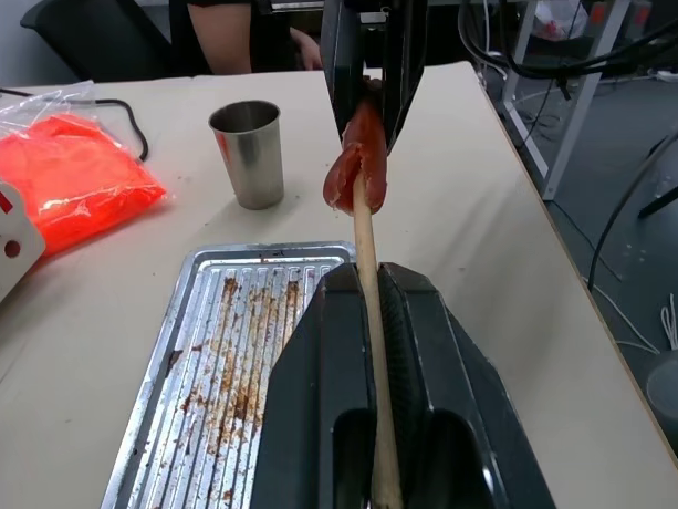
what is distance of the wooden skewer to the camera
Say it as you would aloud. Nine centimetres
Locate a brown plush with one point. Not visible
